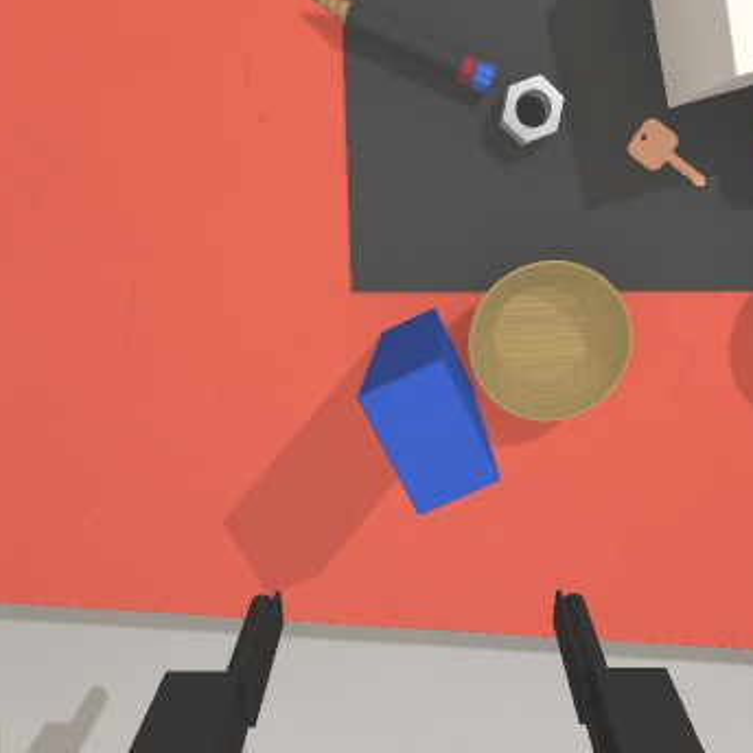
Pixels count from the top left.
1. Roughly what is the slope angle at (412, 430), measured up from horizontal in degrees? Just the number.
0
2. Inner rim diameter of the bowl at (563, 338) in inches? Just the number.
4
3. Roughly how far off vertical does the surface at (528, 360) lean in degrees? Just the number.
90
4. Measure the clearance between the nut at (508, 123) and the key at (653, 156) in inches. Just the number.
2
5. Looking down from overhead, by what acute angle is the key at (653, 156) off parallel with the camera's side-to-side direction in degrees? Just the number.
33
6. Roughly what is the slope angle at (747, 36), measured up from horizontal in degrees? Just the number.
0
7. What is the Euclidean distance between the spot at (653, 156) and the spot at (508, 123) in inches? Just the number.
4
